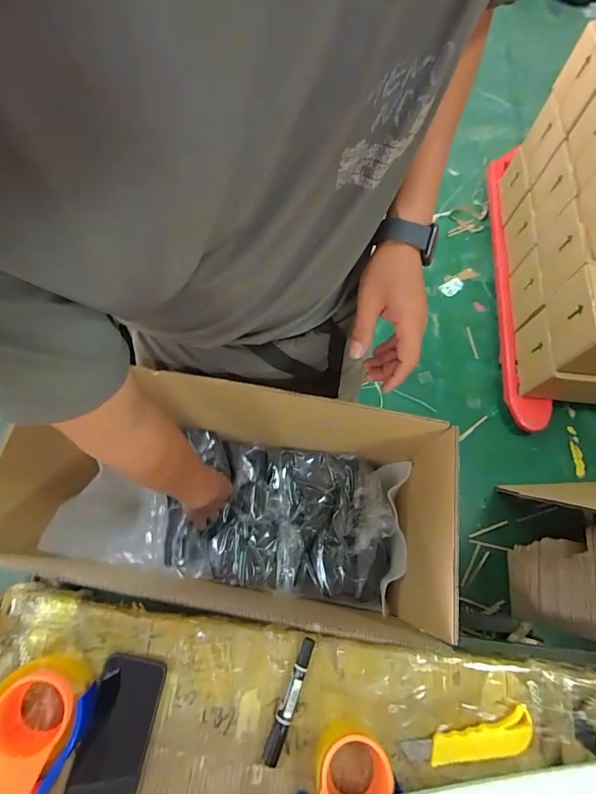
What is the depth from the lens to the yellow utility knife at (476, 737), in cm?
48.8
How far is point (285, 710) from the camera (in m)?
0.495
